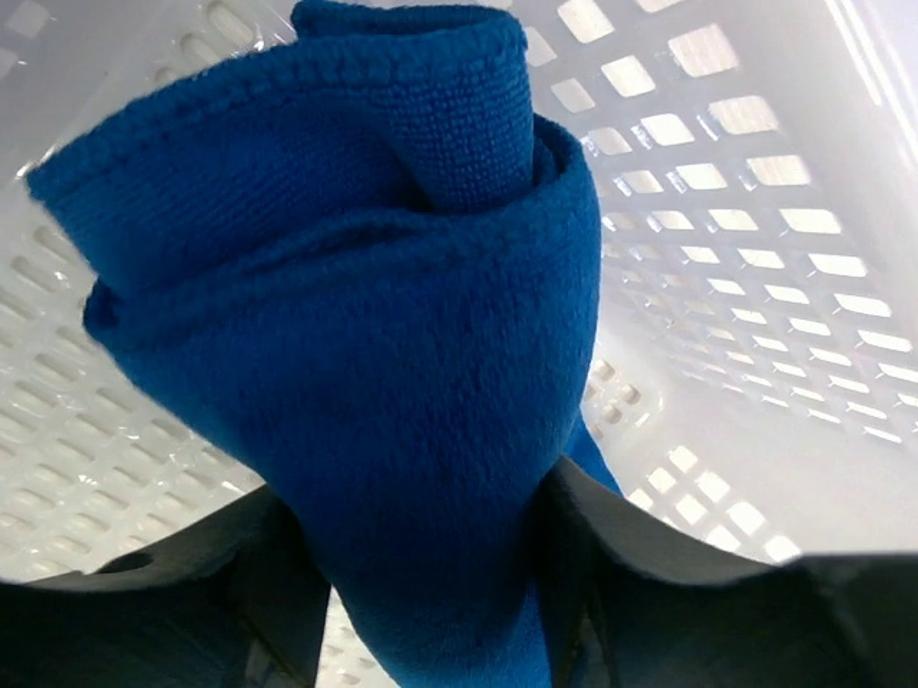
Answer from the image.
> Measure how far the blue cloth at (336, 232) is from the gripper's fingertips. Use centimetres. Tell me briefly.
The Euclidean distance from the gripper fingertips to the blue cloth at (336, 232) is 9.3 cm.
